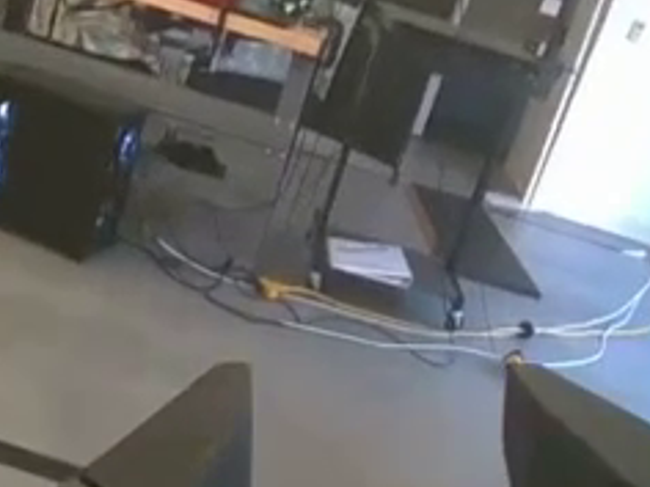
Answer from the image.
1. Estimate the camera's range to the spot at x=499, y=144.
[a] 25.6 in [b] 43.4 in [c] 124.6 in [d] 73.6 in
c
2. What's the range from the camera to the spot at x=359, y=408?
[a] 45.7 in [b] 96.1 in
b
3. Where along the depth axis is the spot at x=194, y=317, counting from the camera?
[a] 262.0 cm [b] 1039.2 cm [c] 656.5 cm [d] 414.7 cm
a
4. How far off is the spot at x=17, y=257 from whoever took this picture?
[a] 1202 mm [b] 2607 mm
b
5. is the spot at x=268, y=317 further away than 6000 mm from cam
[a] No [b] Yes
a
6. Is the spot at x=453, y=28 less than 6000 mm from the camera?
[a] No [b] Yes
b
